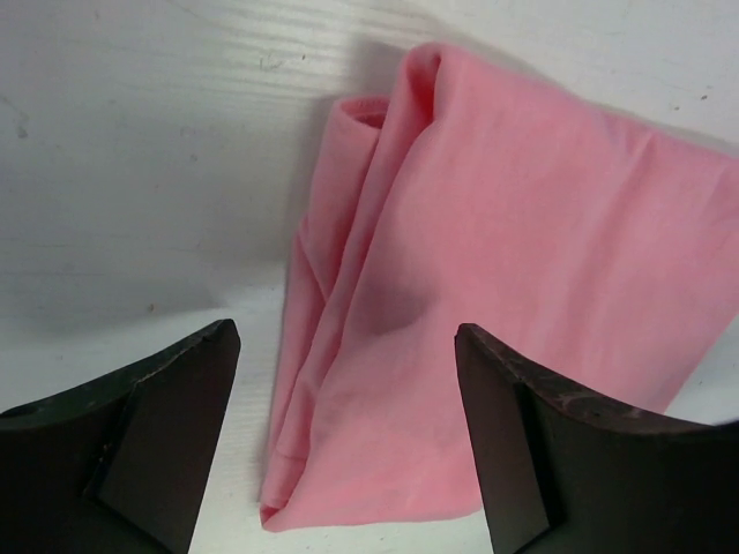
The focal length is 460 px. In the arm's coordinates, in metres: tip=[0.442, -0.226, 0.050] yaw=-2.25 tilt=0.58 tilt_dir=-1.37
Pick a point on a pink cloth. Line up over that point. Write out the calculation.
Pink cloth: pixel (478, 196)
Going straight down, the gripper lands at: (332, 314)
Gap right in the image ≈ 0.051 m
Gap up in the image ≈ 0.039 m
Image right, in the arm's axes = (cos(yaw), sin(yaw)) = (cos(-2.25), sin(-2.25)) = (-0.628, -0.778)
Image up, in the arm's axes = (-sin(yaw), cos(yaw)) = (0.778, -0.628)
Move = gap right · image right + gap up · image up = 0.051 · (-0.628, -0.778) + 0.039 · (0.778, -0.628) = (-0.002, -0.064) m
Target = tip + move = (0.442, -0.226) + (-0.002, -0.064) = (0.440, -0.290) m
Length of the move = √((-0.002)² + (-0.064)²) = 0.064 m
Lined up before moving (within 0.02 m)? 0.064 ≥ 0.02, so no
